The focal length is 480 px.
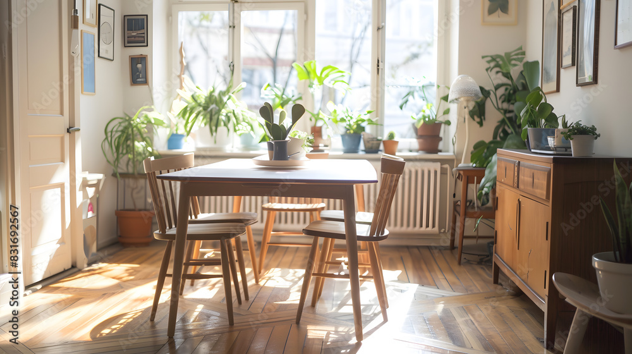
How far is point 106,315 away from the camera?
250 cm

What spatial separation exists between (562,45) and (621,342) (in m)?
1.84

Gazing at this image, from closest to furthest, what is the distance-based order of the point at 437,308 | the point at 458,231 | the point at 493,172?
the point at 437,308, the point at 493,172, the point at 458,231

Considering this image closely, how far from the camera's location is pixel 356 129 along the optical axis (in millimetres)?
4156

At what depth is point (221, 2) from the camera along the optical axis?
4406mm

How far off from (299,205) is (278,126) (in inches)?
36.0

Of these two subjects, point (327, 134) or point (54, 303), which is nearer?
point (54, 303)

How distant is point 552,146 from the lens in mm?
2416

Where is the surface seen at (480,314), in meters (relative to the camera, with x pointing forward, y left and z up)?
(2.55, -0.88, -0.73)

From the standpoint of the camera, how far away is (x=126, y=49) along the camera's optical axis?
4.30 m

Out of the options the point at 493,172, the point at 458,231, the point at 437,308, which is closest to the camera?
the point at 437,308

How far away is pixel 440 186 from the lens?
164 inches

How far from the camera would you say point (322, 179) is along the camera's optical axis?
2.05 meters

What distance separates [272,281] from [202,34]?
256 centimetres

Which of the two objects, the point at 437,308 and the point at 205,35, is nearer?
the point at 437,308

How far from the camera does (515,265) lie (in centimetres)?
264

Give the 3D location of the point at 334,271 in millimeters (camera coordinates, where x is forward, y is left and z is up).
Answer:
(3334, -126, -659)

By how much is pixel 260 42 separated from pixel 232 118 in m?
0.79

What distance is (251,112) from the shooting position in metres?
4.31

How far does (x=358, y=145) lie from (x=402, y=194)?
0.58 metres

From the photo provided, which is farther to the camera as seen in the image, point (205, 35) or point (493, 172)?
point (205, 35)

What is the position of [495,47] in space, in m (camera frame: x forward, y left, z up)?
(3.96, -1.49, 1.08)

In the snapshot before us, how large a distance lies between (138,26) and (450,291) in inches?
134
